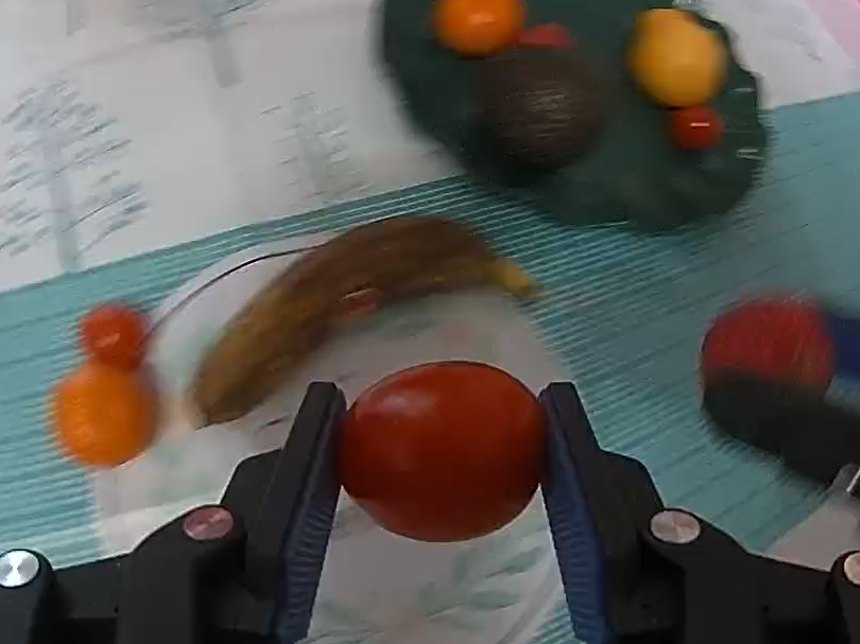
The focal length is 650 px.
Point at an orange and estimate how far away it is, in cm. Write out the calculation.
Pixel: (478, 15)
Opposite edges: (433, 18), (525, 18)
Apparent size = 525 - 433 = 92 px
Physical size ≈ 5.1 cm
Distance from the camera = focal length × physical size / apparent size = 650 × 5.1 / 92 = 36.0 cm
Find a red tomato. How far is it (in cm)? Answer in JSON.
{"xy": [443, 446], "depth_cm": 10.3}
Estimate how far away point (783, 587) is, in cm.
6.8
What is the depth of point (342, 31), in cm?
36.7
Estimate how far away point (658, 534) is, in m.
0.076
